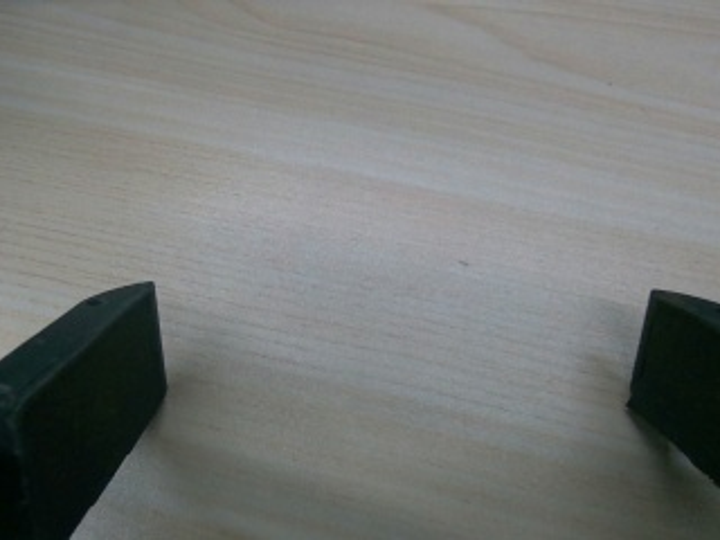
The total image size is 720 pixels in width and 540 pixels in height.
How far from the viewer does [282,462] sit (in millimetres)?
107

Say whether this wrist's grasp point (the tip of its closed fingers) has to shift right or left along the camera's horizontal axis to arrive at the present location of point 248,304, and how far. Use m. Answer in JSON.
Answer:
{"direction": "left", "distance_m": 0.035}

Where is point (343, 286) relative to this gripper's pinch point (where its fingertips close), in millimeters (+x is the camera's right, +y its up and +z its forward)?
(-11, 2, 14)

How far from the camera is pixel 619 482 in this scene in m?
0.106

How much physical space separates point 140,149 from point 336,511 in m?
0.117

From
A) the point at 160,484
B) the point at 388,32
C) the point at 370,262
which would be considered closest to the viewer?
the point at 160,484

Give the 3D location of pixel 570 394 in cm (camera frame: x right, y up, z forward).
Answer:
(4.9, -2.9, 11.5)

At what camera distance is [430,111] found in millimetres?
158

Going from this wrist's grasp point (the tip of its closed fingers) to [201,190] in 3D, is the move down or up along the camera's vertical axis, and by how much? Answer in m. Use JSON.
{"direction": "up", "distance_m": 0.030}

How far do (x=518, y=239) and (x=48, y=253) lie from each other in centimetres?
12.8

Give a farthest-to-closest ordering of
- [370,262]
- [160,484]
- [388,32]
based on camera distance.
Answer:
[388,32] → [370,262] → [160,484]

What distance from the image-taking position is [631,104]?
16.1 cm

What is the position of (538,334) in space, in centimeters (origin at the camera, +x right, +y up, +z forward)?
(4.4, -1.6, 12.2)

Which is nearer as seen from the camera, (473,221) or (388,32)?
(473,221)

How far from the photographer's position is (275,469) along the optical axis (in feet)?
0.347

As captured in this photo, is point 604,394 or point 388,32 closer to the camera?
point 604,394

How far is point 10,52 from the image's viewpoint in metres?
0.167

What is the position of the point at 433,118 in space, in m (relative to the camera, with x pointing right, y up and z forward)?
(0.023, 0.048, 0.156)

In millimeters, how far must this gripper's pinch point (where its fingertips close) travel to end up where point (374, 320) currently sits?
12

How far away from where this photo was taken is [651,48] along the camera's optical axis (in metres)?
0.176

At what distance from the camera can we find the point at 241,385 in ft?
0.374

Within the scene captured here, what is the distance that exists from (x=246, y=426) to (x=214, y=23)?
0.471 feet

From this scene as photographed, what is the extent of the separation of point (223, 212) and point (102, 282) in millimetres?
37

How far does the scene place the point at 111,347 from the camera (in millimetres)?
70

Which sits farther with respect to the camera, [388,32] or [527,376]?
[388,32]

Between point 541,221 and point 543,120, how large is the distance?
1.57 inches

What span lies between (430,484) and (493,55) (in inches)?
5.59
